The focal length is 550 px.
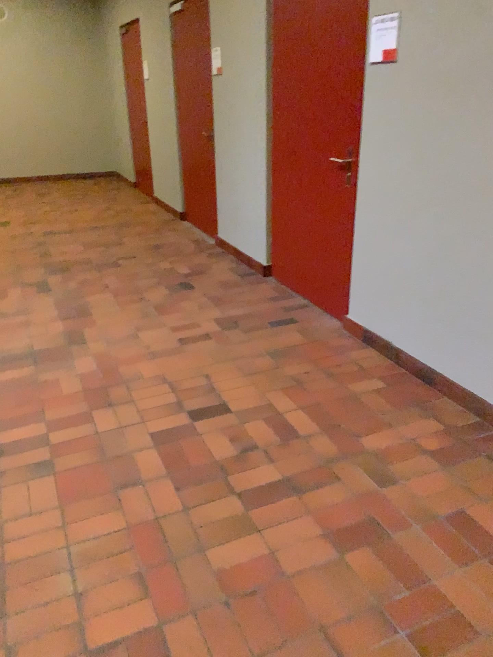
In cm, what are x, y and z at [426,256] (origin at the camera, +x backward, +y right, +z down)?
(-263, 87, -31)

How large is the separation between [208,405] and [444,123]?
1660 millimetres

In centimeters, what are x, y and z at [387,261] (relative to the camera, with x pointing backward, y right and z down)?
(-292, 76, -32)

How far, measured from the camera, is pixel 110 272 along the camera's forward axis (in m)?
4.52

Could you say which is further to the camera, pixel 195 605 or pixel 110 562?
pixel 110 562

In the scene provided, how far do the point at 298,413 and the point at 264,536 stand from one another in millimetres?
781

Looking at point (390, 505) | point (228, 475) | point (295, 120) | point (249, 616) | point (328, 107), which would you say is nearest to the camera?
point (249, 616)

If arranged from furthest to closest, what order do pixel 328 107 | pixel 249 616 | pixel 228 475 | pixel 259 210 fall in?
pixel 259 210, pixel 328 107, pixel 228 475, pixel 249 616

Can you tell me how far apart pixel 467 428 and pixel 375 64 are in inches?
71.8

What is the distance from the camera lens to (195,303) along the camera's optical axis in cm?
385

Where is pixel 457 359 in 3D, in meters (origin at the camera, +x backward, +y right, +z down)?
(-2.56, 0.99, 0.18)

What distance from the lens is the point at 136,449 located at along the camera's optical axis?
2293 millimetres

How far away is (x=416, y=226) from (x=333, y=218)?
2.61ft

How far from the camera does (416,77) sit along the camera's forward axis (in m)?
2.49

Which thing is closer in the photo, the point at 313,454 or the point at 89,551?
the point at 89,551

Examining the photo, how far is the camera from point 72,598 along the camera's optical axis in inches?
63.9

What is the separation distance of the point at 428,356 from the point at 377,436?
0.61 meters

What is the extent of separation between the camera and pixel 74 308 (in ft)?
12.5

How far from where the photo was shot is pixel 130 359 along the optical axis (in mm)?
3057

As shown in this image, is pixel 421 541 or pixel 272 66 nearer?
pixel 421 541

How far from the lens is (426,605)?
1586 millimetres

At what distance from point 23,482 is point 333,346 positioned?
5.90 ft

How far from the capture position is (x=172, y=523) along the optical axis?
6.21ft
